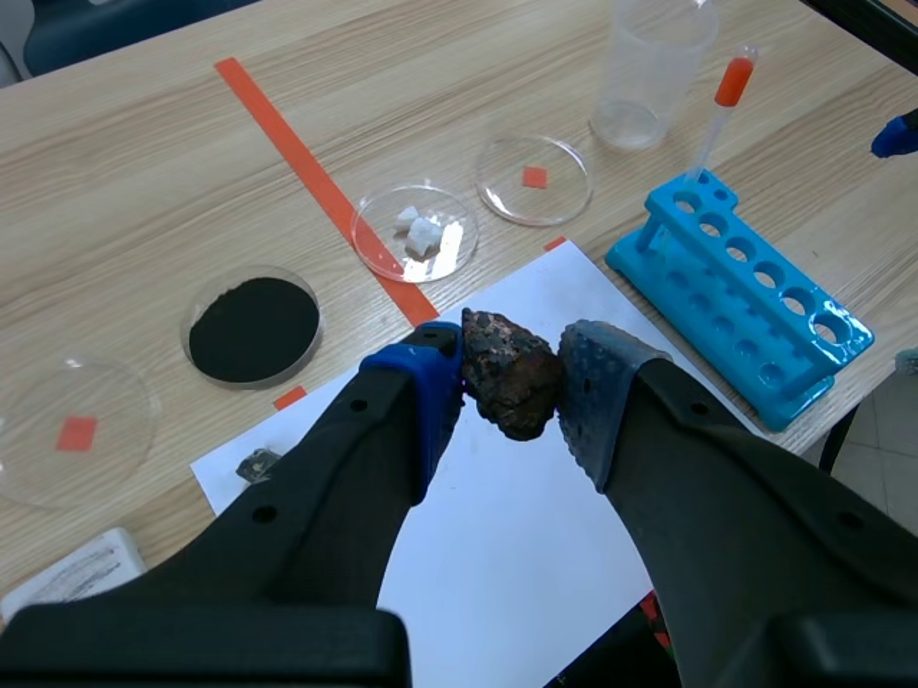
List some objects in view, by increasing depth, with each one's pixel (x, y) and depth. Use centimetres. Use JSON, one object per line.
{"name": "test tube", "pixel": [735, 79], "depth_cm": 29.2}
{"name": "white paper sheet", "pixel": [511, 564], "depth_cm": 31.1}
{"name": "petri dish", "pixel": [82, 429], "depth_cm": 33.4}
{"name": "petri dish", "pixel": [254, 326], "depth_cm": 36.8}
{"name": "blue test tube rack", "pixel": [770, 331], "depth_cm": 37.2}
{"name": "clear plastic cup", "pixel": [659, 48], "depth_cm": 38.8}
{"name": "white stone chunk", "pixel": [403, 222], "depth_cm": 40.6}
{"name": "petri dish", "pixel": [376, 238], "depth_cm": 41.1}
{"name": "petri dish", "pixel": [530, 181], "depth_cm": 44.6}

